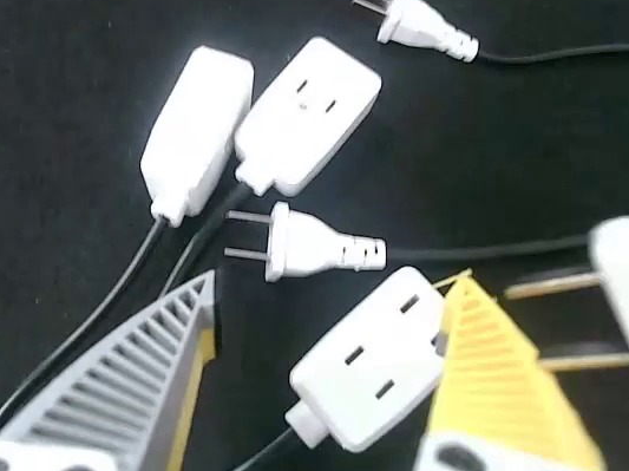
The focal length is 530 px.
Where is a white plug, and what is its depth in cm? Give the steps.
Location: (305, 247)
Opposite edges: (301, 213), (307, 274)
Apparent size = sqrt((307 - 301)**2 + (274 - 213)**2) = 61 px
Actual size ~ 2.0 cm
Depth = focal length * actual size / apparent size = 530 * 2.0 / 61 = 17.4 cm
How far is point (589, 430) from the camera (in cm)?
16.7
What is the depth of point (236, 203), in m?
0.182
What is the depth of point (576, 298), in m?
0.184
